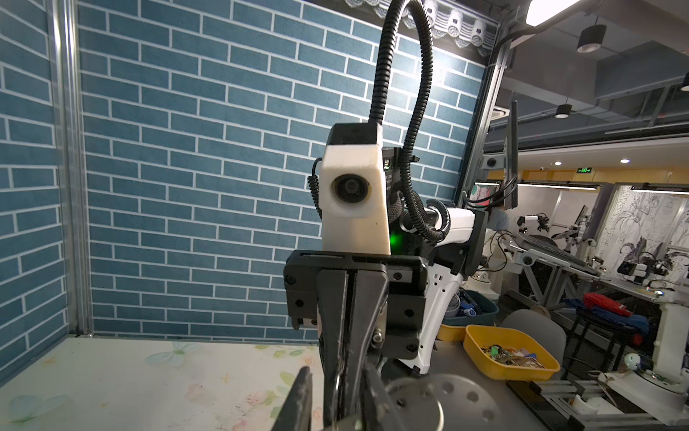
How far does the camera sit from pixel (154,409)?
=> 0.465 m.
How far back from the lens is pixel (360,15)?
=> 0.598 m.
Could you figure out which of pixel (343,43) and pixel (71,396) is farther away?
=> Pixel (343,43).
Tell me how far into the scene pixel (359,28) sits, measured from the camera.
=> 0.604 m.
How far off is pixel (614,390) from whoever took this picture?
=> 0.702 m.
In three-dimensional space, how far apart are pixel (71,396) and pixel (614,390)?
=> 1.357 m.
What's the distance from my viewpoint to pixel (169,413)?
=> 0.464 m.
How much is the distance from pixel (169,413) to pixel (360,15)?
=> 0.922 m.
